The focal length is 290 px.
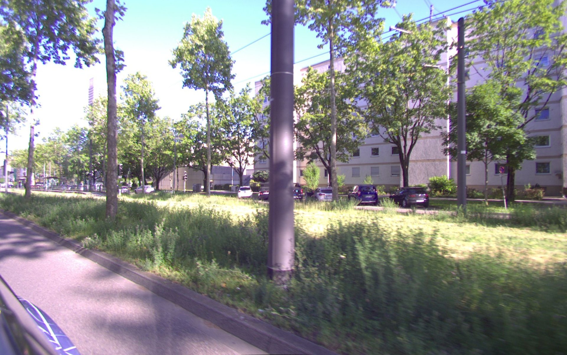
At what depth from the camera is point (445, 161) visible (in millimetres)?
34208

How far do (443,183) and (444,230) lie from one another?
989 inches

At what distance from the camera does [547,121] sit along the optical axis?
30.3 metres

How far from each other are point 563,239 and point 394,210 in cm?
1383

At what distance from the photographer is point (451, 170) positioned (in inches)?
1396

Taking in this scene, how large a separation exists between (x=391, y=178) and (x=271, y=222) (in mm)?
33569

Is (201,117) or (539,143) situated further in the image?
(201,117)

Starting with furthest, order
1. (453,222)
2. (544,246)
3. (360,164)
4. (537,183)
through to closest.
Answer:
1. (360,164)
2. (537,183)
3. (453,222)
4. (544,246)

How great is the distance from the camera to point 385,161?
40703 mm

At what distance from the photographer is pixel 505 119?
18.0 m

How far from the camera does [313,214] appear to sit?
13.7 m

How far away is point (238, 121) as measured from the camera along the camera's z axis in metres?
41.4

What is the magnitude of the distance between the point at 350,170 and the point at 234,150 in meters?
18.2

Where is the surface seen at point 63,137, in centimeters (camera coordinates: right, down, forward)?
(-3526, -617, 4822)

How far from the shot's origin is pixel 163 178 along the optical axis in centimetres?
7712

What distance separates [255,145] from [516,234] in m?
42.4

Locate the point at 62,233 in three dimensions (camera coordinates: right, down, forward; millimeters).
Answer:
(-5457, 1395, 7431)

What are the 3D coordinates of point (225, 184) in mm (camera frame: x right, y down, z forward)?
(-12106, 1766, 66717)

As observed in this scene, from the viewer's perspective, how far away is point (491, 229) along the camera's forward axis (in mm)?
8937

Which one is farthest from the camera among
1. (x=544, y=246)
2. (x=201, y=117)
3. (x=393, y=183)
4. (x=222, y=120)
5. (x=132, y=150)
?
(x=132, y=150)

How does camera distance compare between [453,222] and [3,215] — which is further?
[3,215]

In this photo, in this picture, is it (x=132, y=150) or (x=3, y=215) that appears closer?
(x=3, y=215)

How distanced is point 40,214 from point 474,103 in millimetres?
23863
